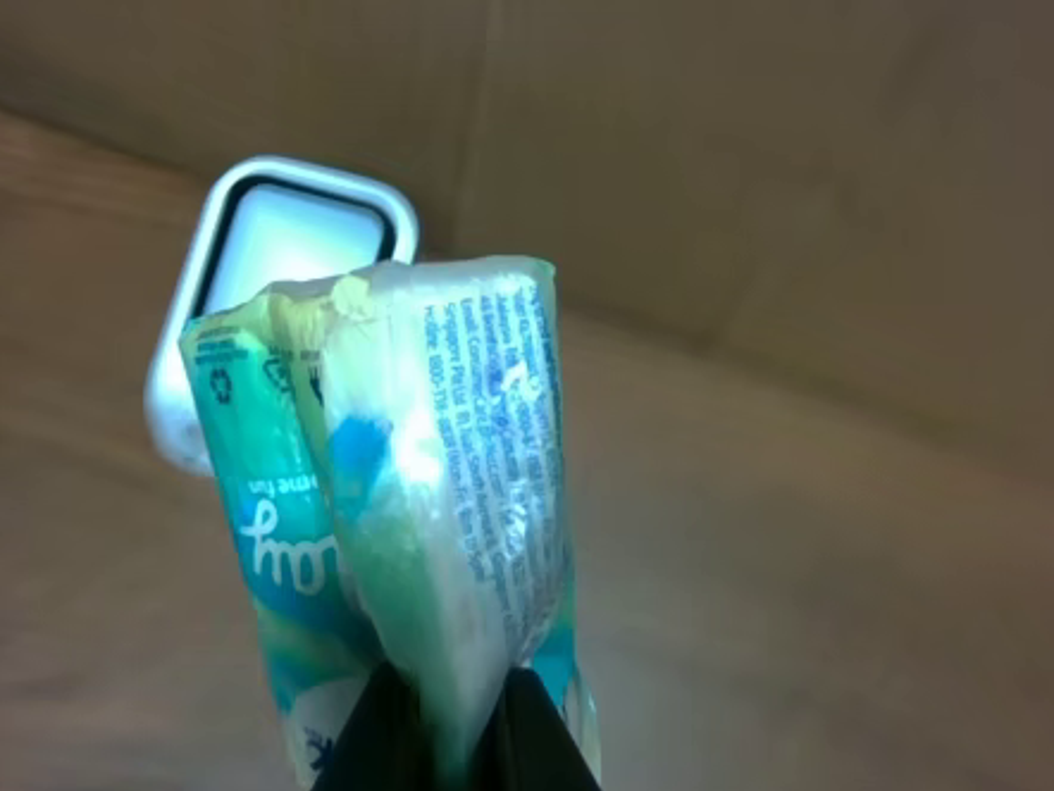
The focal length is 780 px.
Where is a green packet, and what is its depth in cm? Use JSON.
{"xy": [377, 372], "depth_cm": 7.8}
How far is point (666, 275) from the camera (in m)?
0.379
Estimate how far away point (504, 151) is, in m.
0.346
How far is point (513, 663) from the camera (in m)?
0.089
